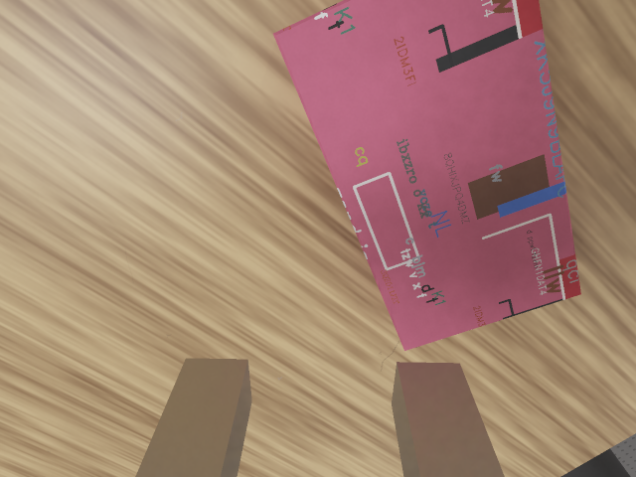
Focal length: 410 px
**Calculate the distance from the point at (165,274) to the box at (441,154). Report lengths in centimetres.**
12.2 centimetres

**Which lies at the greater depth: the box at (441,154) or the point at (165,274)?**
the point at (165,274)

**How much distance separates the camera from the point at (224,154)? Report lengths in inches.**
6.0 inches

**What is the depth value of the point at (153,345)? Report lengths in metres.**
0.193 metres

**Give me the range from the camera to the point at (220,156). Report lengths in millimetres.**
153 millimetres

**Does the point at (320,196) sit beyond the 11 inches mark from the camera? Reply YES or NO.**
NO

